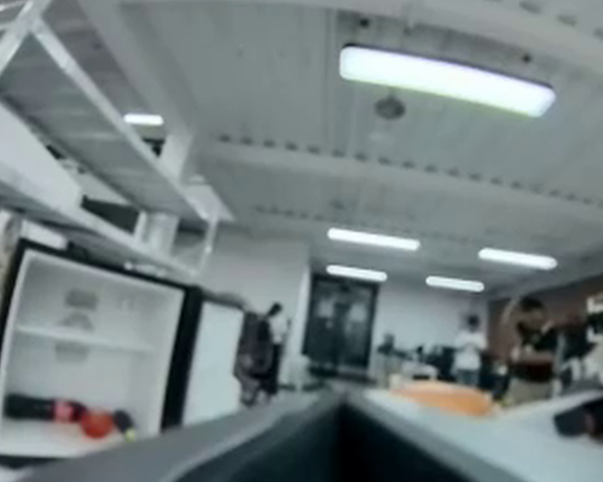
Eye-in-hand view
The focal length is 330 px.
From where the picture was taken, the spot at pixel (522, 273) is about 5.0 m away.
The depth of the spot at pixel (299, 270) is 5.4 m.
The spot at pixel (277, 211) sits 5.0 m from the camera.
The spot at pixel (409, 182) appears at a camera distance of 3.2 m.
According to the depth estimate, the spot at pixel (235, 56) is 2.2 m from the camera.
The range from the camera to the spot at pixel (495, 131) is 2.3 m.
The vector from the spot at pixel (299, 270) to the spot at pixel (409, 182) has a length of 2.7 m.
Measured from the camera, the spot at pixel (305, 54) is 2.0 m away.
